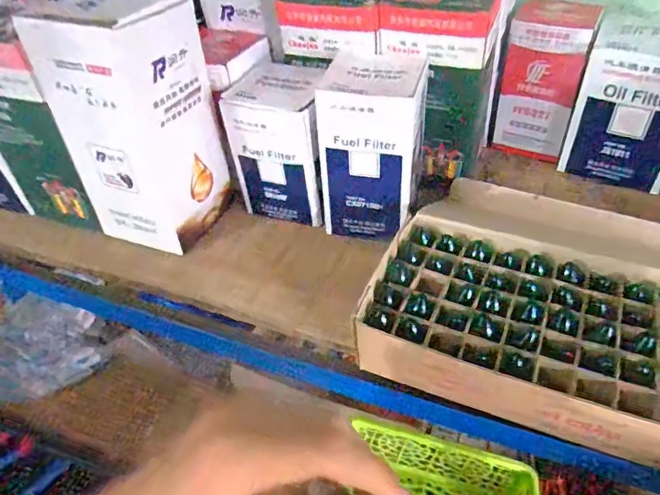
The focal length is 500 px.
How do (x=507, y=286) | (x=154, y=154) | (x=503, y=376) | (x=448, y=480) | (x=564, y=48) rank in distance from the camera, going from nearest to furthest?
(x=503, y=376)
(x=507, y=286)
(x=154, y=154)
(x=564, y=48)
(x=448, y=480)

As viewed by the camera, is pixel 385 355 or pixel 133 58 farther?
pixel 133 58

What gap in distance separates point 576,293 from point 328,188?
241 millimetres

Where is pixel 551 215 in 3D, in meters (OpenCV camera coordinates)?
(0.223, -0.033, 0.493)

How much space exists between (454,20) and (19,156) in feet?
1.447

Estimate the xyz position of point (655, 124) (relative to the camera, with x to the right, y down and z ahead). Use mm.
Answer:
(328, -124, 484)

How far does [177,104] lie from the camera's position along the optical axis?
45.2cm

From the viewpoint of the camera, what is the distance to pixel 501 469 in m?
0.727

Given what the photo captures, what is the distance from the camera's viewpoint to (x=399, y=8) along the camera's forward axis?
0.446m

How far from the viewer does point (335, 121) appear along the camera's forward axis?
434mm

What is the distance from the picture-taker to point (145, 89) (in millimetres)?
421

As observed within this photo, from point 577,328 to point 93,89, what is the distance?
0.418 metres

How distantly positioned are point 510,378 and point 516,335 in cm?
3.2

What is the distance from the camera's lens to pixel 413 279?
0.398m

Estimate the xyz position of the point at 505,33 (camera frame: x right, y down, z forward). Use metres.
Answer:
(0.189, -0.230, 0.528)

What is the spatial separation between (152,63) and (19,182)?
24.8cm

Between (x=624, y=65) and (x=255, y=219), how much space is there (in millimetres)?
401

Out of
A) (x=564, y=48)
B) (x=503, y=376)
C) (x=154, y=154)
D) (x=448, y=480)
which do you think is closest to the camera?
(x=503, y=376)

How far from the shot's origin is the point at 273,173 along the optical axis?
1.641ft

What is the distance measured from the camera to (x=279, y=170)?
496 millimetres

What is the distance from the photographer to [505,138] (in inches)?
23.43

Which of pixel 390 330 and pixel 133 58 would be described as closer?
pixel 390 330
